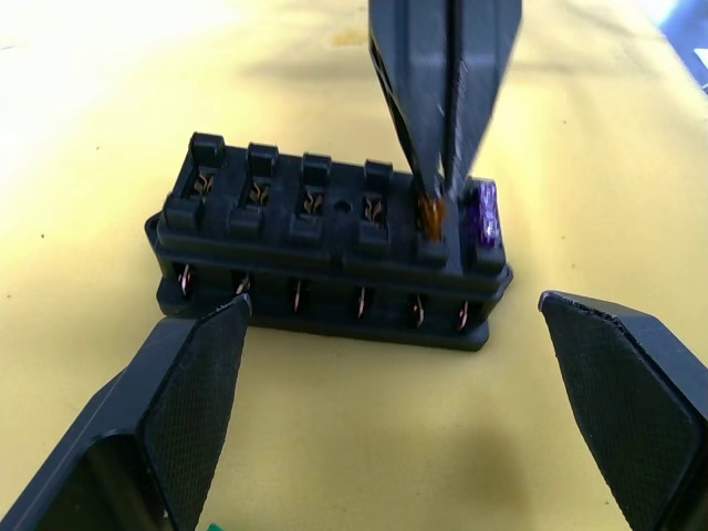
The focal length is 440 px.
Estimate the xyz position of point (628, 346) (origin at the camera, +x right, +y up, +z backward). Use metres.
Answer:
(0.043, -0.013, -0.069)

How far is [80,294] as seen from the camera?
0.125m

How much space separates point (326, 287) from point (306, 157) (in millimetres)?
36

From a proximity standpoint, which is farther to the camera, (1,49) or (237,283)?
(1,49)

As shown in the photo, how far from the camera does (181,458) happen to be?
66mm

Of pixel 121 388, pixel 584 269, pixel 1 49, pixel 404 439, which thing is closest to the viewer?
pixel 121 388

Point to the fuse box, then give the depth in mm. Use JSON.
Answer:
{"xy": [322, 260], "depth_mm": 107}

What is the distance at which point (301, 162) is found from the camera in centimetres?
11.9

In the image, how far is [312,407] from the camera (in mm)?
110

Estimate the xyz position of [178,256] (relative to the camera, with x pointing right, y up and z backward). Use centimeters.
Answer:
(-4.5, 0.2, -11.0)

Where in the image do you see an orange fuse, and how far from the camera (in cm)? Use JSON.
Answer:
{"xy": [431, 216], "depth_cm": 10.6}

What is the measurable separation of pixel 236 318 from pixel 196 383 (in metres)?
0.025

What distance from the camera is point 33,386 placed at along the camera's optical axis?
108 mm

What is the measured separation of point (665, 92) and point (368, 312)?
0.648 feet

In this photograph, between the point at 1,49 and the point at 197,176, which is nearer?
the point at 197,176

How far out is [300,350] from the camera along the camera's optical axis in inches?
4.73

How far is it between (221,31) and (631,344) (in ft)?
0.741

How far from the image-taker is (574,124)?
0.187 m

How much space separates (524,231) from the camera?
149mm
